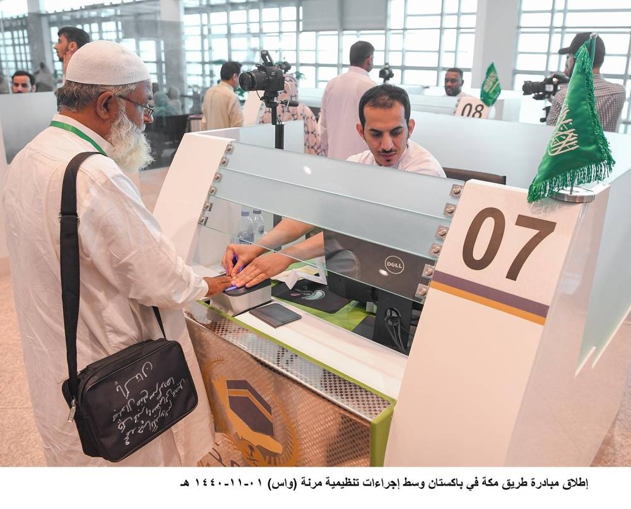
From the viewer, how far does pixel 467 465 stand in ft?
3.84

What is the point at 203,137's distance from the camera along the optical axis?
1979mm

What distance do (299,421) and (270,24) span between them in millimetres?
11426

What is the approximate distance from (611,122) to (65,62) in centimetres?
432

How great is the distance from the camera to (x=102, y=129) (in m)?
1.41

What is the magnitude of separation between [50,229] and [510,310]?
1.11 m

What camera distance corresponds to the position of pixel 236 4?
416 inches

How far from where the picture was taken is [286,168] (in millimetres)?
1682

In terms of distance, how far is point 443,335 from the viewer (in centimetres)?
116

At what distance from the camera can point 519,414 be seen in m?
1.08

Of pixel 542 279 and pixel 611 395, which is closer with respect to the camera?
pixel 542 279

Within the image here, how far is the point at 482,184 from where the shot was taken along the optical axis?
1148mm

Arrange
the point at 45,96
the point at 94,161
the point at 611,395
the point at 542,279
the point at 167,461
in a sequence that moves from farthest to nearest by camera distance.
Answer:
the point at 45,96, the point at 611,395, the point at 167,461, the point at 94,161, the point at 542,279

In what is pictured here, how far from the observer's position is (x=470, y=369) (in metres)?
1.13

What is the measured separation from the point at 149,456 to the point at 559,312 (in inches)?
49.7

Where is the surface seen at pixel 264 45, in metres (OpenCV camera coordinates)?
(-1.15, -4.67, 11.40)

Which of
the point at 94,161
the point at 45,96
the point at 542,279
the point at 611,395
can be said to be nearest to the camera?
the point at 542,279

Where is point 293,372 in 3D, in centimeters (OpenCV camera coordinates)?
(-6, 33, 142)

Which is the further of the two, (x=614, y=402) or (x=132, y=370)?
(x=614, y=402)

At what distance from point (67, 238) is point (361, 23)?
37.2ft

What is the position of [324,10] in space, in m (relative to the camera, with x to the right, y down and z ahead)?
(0.19, -5.38, 11.28)

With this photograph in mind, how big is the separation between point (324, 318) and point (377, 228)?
0.56 meters

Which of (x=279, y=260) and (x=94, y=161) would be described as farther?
(x=279, y=260)
